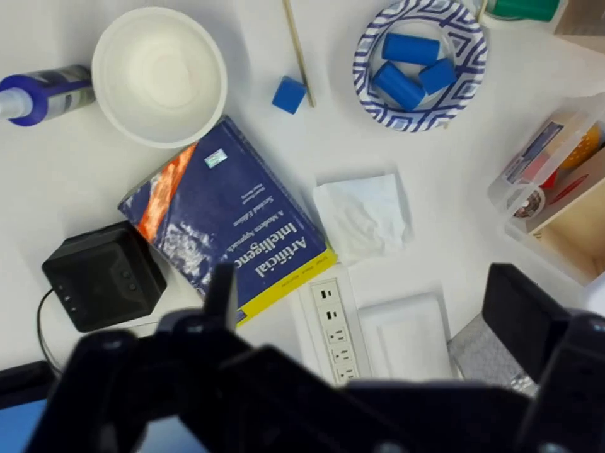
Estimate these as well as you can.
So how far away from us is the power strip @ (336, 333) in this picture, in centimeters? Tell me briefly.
From the lens, the power strip @ (336, 333) is about 72.8 cm away.
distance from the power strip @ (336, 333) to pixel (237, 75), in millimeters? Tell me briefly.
Measured in 3D, the distance from the power strip @ (336, 333) to pixel (237, 75) is 412 mm.
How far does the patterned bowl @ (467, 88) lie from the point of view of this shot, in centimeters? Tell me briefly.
The patterned bowl @ (467, 88) appears at a camera distance of 55.7 cm.
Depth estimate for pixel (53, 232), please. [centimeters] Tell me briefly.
The distance from the camera to pixel (53, 232) is 66.0 cm.
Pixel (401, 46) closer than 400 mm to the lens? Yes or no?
No.
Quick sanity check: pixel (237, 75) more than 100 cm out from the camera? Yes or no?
No.
